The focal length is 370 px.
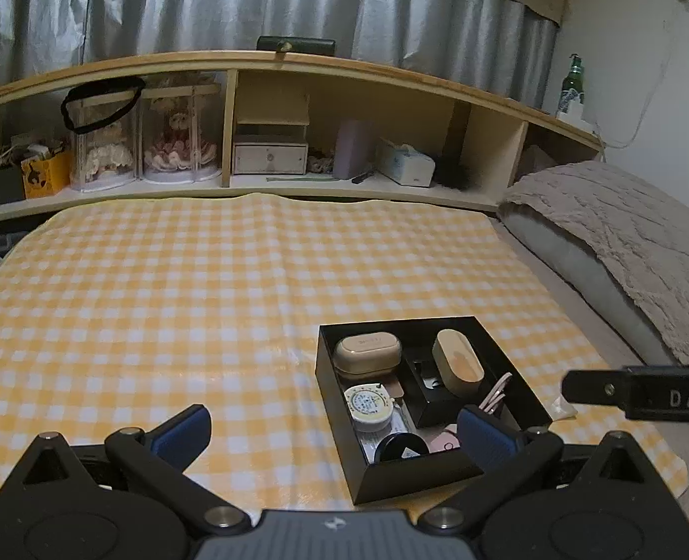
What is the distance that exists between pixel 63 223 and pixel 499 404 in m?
0.762

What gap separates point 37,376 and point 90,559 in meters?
0.401

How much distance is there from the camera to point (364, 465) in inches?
9.90

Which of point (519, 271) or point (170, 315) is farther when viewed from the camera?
point (519, 271)

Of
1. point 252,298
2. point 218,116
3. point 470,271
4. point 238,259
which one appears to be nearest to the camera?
point 252,298

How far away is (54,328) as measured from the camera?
0.361 meters

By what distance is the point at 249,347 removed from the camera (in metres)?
0.421

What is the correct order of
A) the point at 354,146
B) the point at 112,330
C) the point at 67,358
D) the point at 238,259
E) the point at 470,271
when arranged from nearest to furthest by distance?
1. the point at 67,358
2. the point at 112,330
3. the point at 238,259
4. the point at 470,271
5. the point at 354,146

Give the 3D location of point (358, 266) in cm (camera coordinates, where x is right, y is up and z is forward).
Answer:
(2.2, 2.1, 60.0)

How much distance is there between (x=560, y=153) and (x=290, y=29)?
0.882m

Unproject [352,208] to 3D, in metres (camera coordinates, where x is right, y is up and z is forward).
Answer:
(0.016, 0.145, 0.756)

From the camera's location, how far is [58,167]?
0.634 metres

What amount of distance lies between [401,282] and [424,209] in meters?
0.287

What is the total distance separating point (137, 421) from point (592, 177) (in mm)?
941

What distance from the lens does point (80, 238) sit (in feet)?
1.724

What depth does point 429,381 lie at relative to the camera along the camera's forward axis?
414 millimetres

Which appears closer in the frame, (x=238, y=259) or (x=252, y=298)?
(x=252, y=298)

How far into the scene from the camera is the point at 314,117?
0.907m

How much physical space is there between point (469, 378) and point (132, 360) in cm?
36.2

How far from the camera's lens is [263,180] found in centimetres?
78.0

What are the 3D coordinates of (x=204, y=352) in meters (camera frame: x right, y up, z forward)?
(-0.158, -0.079, 0.398)

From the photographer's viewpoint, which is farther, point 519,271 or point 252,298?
point 519,271

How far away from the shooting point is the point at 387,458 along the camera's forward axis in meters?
0.291
